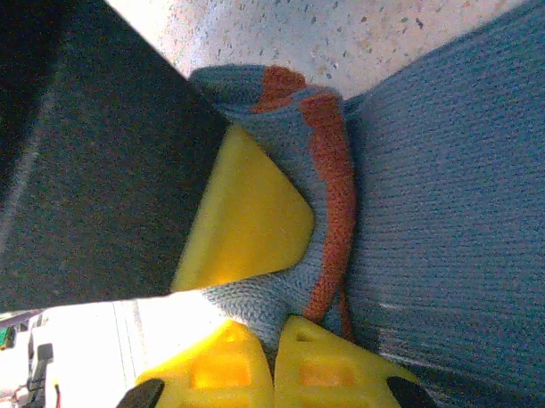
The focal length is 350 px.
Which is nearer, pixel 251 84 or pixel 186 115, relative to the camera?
pixel 186 115

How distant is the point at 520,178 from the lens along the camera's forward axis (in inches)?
2.66

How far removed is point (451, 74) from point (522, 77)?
0.045ft

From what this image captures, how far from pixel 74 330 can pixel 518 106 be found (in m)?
0.57

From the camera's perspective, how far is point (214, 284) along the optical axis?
0.07 meters

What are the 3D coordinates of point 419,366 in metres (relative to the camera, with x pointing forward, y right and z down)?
(0.081, 0.035, 0.038)

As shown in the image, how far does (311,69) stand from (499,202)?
0.238ft

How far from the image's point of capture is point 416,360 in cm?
8.2

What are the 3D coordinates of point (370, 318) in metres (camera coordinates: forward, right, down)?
(0.091, 0.026, 0.030)

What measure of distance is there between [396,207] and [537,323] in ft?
0.12

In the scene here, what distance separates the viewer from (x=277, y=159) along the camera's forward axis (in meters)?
0.08

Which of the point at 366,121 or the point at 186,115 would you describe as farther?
the point at 366,121

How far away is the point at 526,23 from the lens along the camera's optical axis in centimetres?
6.8

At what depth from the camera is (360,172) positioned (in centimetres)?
9.5

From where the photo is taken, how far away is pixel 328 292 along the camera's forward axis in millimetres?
89

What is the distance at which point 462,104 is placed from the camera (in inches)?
2.98

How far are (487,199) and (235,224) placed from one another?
0.171ft

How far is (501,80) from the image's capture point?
70 mm

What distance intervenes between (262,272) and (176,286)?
0.02 meters

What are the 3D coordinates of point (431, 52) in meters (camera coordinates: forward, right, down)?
(0.083, 0.038, -0.036)

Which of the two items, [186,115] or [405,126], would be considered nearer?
[186,115]
